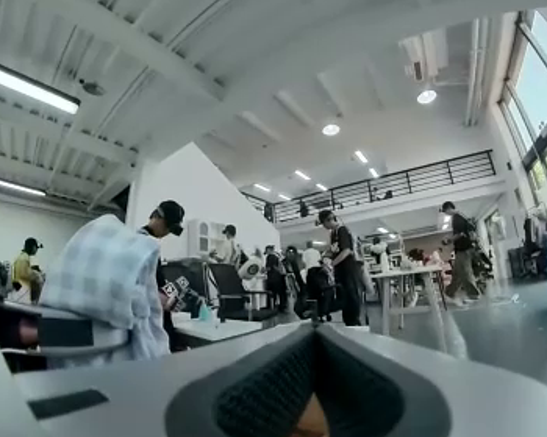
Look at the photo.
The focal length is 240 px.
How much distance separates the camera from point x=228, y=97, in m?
around 2.2 m
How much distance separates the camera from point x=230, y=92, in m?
around 2.1 m
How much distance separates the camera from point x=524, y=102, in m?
around 2.9 m
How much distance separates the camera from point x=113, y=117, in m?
around 2.6 m
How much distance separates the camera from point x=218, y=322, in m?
around 1.8 m
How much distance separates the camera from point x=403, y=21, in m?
around 1.2 m
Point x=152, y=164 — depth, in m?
around 3.2 m
